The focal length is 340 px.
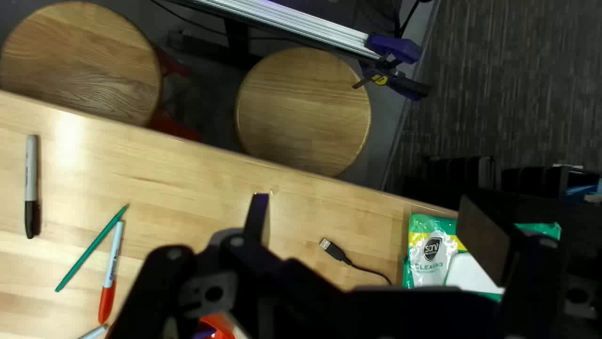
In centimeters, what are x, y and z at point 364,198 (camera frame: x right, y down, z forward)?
(9.7, 4.4, 53.0)

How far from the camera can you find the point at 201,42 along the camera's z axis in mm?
1350

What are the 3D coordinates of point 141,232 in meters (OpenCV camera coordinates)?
(-0.223, 0.088, 0.480)

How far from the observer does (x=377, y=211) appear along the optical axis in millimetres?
535

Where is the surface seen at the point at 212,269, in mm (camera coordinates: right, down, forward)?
(-28, 31, 109)

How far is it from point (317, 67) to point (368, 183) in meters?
0.720

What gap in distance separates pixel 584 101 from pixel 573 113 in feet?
0.239

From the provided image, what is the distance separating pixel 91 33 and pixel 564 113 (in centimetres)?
179.9

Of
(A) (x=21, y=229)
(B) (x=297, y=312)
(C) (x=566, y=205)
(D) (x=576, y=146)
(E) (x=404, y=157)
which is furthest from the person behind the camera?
(D) (x=576, y=146)

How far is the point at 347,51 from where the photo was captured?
24.51 inches

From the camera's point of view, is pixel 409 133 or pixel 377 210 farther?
pixel 409 133

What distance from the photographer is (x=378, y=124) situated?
1.432 meters

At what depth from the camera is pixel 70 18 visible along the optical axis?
2.561 ft

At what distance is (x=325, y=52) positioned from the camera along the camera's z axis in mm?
802

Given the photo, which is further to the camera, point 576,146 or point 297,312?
point 576,146

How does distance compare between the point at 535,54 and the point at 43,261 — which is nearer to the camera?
the point at 43,261

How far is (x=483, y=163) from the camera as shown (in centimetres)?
104.9

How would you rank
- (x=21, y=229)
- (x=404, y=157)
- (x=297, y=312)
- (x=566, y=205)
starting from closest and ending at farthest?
(x=297, y=312) → (x=21, y=229) → (x=566, y=205) → (x=404, y=157)

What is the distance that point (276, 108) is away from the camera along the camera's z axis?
0.791m

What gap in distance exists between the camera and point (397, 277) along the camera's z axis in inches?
21.32

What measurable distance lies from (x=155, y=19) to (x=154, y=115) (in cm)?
70.6

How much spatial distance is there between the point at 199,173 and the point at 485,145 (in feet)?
4.469

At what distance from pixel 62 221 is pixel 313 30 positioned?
0.479 meters
